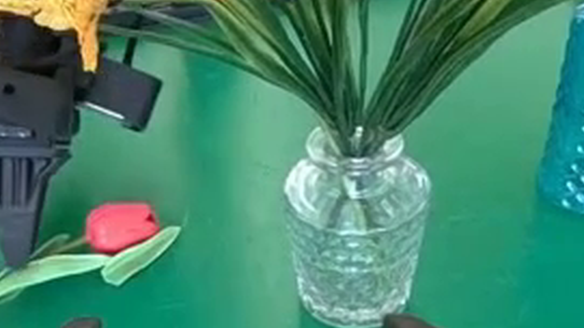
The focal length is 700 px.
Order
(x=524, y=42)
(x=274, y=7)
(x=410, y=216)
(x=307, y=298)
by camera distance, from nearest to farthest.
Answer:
(x=274, y=7) < (x=410, y=216) < (x=307, y=298) < (x=524, y=42)

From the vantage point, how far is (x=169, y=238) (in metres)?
0.45

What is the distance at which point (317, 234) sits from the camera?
1.114 ft

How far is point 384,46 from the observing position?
66.5 centimetres

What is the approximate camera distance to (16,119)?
1.070 feet

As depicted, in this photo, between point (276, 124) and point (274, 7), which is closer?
point (274, 7)

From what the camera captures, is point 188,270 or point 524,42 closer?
point 188,270

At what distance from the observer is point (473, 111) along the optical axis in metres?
0.57

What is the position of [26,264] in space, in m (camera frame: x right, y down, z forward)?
(-0.166, 0.062, 0.415)

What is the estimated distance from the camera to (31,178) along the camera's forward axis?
38.3cm

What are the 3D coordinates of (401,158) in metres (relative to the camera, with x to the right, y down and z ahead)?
(0.048, -0.002, 0.329)

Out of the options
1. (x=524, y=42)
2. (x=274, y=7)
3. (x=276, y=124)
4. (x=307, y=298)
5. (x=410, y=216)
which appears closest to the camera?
(x=274, y=7)

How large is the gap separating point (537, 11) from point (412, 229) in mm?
115

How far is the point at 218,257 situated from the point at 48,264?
0.11 m

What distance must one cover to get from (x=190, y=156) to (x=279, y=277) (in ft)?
0.50

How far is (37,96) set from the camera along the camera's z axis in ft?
1.07

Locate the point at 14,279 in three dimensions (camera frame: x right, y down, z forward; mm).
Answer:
(-174, 72, 414)

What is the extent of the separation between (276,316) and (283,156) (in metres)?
0.16

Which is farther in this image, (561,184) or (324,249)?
(561,184)

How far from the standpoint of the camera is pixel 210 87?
0.63 meters

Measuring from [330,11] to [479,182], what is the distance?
26.5cm

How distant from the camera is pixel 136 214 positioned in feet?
1.47

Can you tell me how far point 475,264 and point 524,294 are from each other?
0.03 metres
